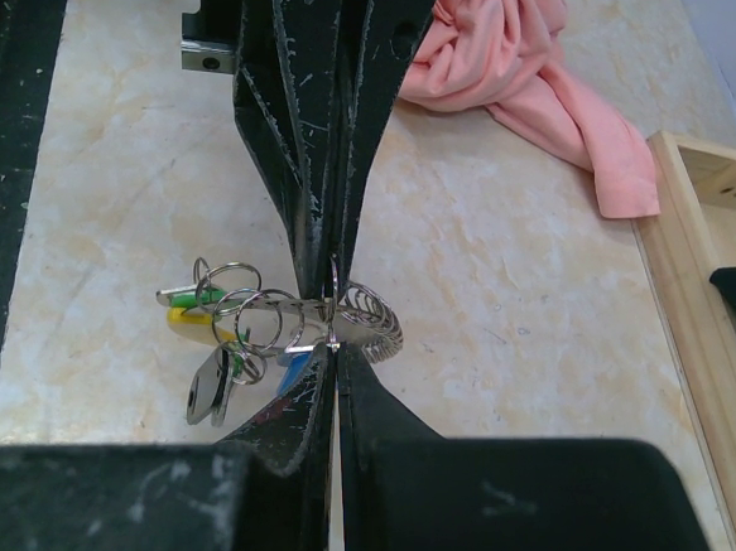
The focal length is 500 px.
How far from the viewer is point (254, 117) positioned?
0.17m

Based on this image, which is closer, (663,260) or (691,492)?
(691,492)

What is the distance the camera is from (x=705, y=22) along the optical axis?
0.67 m

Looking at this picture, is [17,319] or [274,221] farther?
[274,221]

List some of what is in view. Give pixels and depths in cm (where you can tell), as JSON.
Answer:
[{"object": "keys", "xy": [208, 391], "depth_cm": 17.1}, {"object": "keyring", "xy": [265, 307]}]

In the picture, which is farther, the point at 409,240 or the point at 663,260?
the point at 663,260

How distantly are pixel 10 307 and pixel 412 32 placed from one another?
8.81 inches

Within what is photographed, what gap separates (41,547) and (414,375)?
284 mm

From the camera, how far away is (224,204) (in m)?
0.30

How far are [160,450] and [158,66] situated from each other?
343 millimetres

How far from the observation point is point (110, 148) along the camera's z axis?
0.28 meters

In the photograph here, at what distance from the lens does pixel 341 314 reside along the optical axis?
16.2 cm

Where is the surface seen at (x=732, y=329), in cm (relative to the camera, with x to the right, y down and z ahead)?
(26.6, 4.0, 36.4)

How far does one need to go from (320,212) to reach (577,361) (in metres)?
0.29

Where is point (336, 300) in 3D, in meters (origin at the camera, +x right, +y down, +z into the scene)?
(-0.010, 0.008, 0.157)

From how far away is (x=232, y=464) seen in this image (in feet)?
0.11

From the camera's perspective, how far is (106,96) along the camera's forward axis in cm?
29.5

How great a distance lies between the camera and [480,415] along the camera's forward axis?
1.025 ft
